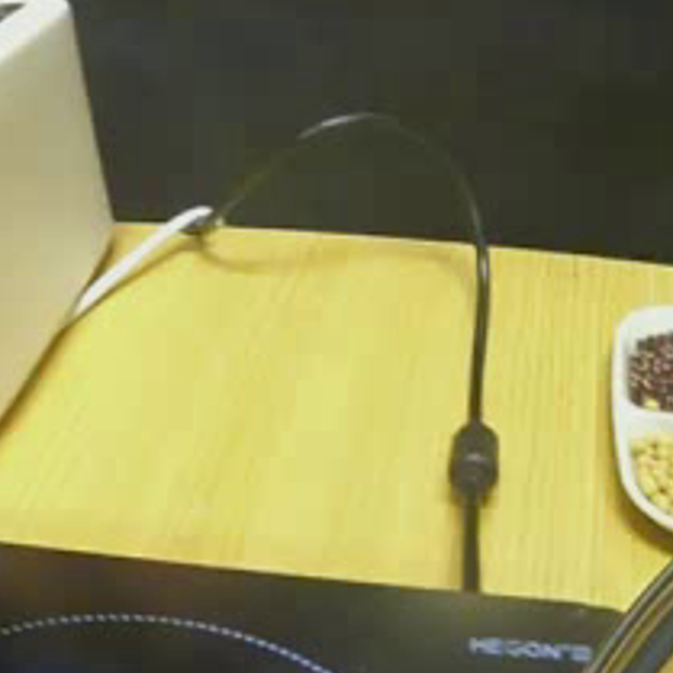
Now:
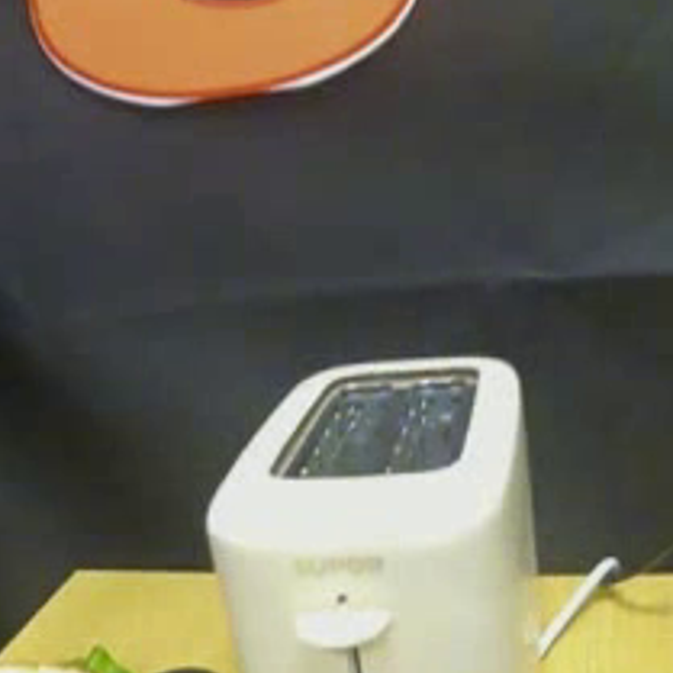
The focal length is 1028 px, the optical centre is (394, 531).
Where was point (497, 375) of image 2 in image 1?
[43, 8]
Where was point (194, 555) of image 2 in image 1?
out of view
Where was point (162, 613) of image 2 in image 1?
out of view
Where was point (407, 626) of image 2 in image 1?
out of view
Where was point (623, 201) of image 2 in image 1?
out of view
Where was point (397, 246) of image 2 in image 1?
out of view
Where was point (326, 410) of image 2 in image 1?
out of view
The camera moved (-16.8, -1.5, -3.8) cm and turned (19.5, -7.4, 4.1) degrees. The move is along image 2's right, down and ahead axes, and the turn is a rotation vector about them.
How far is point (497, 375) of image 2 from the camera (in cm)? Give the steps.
In image 1: (43, 8)
Lens distortion: too large to triangulate
Estimated depth ≈ 51.9 cm
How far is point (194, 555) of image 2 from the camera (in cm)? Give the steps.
In image 1: out of view, so can't triangulate
Estimated depth ≈ 70.8 cm
